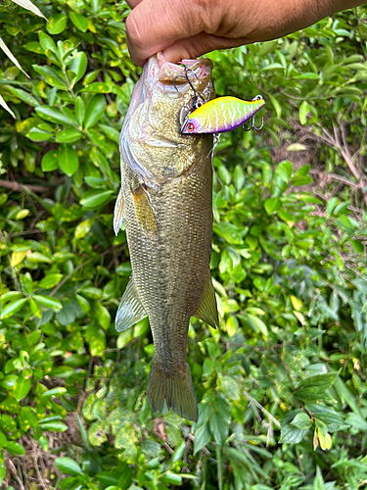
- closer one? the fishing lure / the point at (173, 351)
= fishing lure
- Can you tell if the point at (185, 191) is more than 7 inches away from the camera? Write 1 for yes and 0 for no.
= 1
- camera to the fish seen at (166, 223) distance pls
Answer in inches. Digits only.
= 13.6
